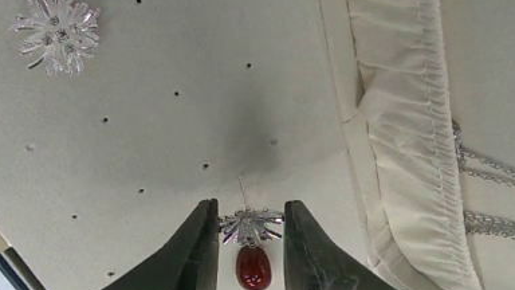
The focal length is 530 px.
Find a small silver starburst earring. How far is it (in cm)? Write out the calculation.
Position in the image: (59, 27)
Endpoints: (33, 68), (76, 3)
Size in the image = sqrt((76 - 33)^2 + (68 - 3)^2) = 78 px
Actual size ≈ 1.8 cm
Distance from the camera = focal length * actual size / size in the image = 530 * 1.8 / 78 = 12.2 cm
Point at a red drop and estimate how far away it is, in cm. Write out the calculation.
Position in the image: (254, 263)
Endpoints: (236, 269), (271, 269)
Size in the image = 271 - 236 = 35 px
Actual size ≈ 1.1 cm
Distance from the camera = focal length * actual size / size in the image = 530 * 1.1 / 35 = 16.7 cm
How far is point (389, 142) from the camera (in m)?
0.161
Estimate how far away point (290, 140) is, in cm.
15.6
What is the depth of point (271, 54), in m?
0.141
